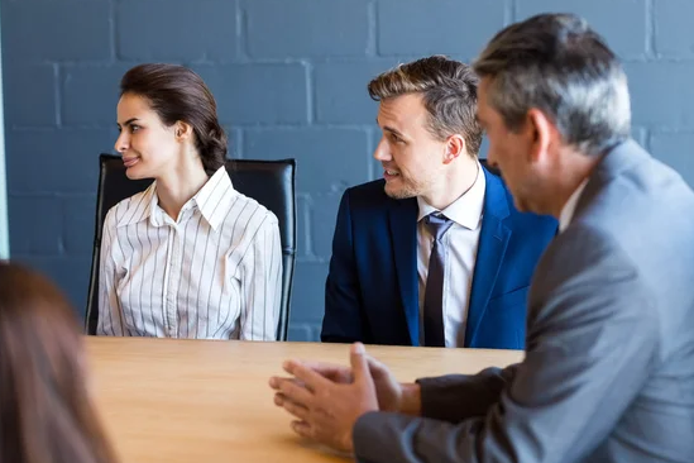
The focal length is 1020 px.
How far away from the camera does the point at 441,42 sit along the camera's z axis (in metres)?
3.08

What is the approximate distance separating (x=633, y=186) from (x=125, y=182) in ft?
5.50

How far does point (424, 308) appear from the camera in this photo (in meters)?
2.26

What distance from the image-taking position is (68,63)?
329cm

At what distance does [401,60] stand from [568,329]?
2031 mm

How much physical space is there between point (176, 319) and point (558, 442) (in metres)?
1.44

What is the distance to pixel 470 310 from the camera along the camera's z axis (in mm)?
2194

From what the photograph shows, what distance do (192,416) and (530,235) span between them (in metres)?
0.96

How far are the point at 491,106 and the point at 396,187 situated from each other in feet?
3.12

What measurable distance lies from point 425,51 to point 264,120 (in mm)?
541

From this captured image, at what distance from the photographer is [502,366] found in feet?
5.91

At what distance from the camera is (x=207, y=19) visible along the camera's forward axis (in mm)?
3187

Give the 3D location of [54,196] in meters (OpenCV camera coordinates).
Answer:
(-0.96, -0.11, 3.34)

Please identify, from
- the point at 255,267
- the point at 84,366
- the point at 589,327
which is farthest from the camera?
the point at 255,267

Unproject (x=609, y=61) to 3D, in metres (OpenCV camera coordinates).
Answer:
(0.34, -0.22, 1.31)

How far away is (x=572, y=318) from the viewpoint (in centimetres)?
117

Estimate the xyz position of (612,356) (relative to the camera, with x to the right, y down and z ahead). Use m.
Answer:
(0.30, 0.14, 1.16)

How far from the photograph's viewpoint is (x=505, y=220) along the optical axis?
7.38 ft

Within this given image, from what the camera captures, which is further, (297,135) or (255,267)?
(297,135)

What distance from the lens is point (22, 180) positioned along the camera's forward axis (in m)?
3.36

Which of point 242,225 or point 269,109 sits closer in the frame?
point 242,225

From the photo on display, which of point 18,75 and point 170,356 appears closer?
point 170,356

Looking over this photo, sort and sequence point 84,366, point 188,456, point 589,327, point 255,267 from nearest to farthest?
point 84,366, point 589,327, point 188,456, point 255,267
